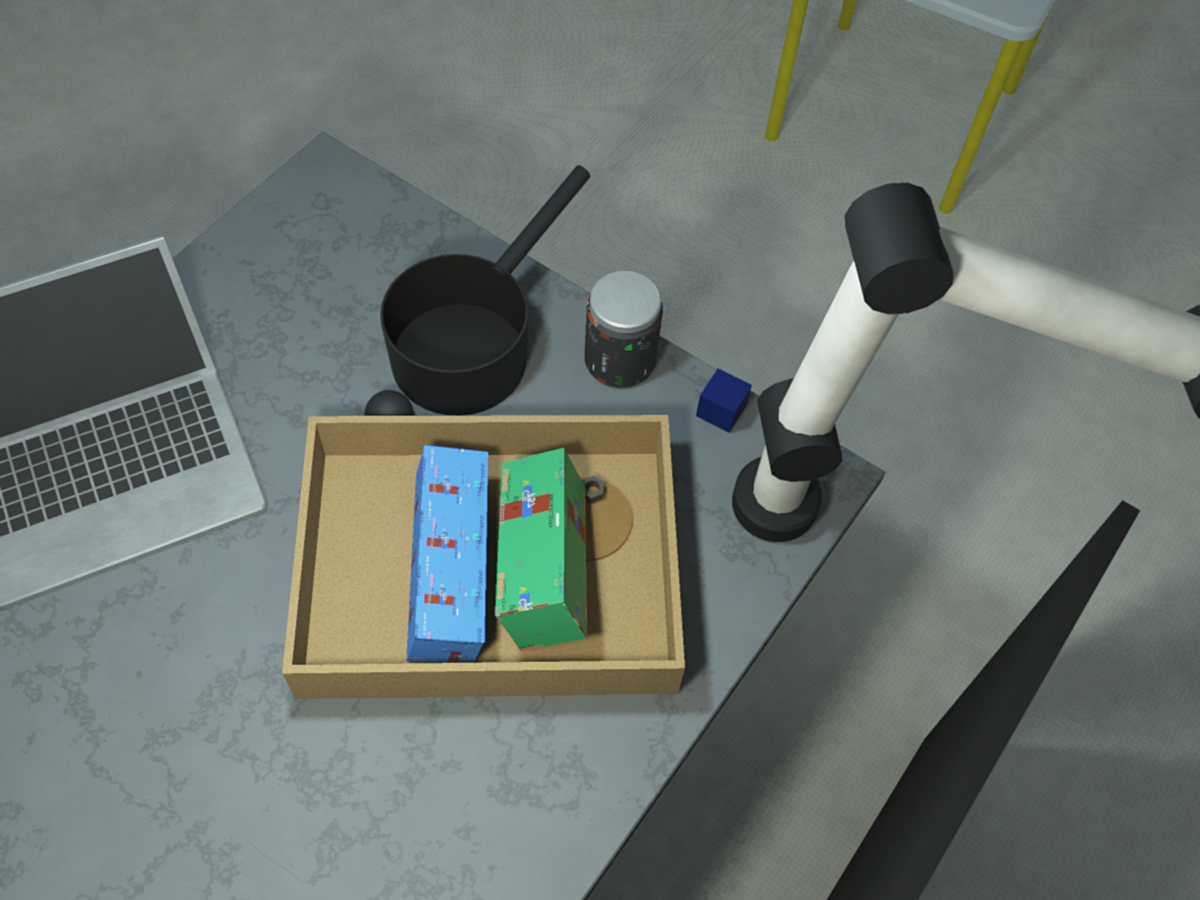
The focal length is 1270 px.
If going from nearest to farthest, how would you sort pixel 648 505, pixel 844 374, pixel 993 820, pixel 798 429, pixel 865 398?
pixel 844 374 → pixel 798 429 → pixel 648 505 → pixel 993 820 → pixel 865 398

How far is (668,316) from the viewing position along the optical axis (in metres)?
2.346

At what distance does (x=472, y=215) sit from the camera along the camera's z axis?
2.451 m

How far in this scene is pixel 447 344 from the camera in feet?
5.085

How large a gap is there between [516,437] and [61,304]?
517 mm

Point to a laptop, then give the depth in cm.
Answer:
(109,423), 146.5 cm

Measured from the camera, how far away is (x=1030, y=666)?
119.1 centimetres

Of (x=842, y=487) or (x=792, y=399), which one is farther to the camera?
(x=842, y=487)

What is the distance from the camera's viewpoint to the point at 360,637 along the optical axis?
135.4cm

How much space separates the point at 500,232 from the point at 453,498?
1171 mm

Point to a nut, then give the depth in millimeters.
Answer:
(596, 484), 1447 millimeters

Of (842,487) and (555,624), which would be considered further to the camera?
(842,487)

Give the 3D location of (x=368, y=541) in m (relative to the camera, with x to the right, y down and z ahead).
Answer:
(-0.258, 0.102, 1.411)

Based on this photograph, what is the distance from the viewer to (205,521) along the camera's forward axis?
140.6 centimetres

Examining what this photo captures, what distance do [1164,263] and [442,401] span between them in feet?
5.380

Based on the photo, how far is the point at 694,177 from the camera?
2.524 m

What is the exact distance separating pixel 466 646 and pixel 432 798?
0.505 ft

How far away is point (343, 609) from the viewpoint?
53.90 inches

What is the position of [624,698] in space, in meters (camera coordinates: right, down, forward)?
(0.026, 0.261, 1.334)
